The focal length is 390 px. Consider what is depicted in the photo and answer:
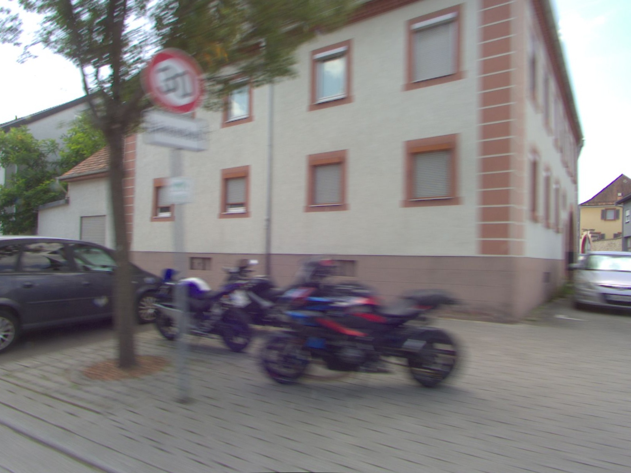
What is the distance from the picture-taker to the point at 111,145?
15.3 ft

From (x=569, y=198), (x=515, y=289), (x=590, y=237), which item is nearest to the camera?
(x=515, y=289)

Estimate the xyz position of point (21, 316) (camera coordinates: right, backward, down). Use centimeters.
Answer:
(-429, -539, 112)

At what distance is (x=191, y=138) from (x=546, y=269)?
10505 millimetres

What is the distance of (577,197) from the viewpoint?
1938cm

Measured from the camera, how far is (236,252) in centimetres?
1129

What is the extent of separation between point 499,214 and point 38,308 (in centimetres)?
828

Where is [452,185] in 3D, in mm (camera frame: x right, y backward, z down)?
(2895, -8391, -1039)

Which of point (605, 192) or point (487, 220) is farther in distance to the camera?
point (605, 192)

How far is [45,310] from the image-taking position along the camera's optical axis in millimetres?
5651

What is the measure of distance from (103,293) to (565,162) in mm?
15696

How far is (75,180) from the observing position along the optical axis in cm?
1537

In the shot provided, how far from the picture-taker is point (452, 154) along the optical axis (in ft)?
27.6

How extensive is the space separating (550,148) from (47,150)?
77.0 ft

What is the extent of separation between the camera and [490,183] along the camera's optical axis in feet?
26.3

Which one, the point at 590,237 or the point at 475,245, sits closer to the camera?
the point at 475,245

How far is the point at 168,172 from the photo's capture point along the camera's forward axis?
13028mm

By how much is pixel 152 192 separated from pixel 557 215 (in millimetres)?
13856

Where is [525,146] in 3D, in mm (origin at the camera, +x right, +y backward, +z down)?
(4373, -8392, -1805)

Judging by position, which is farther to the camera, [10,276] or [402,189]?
[402,189]

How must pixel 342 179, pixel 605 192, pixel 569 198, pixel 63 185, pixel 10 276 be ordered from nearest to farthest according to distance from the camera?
1. pixel 10 276
2. pixel 342 179
3. pixel 569 198
4. pixel 63 185
5. pixel 605 192

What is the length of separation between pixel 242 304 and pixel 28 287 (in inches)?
127

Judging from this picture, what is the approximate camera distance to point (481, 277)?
8040 millimetres
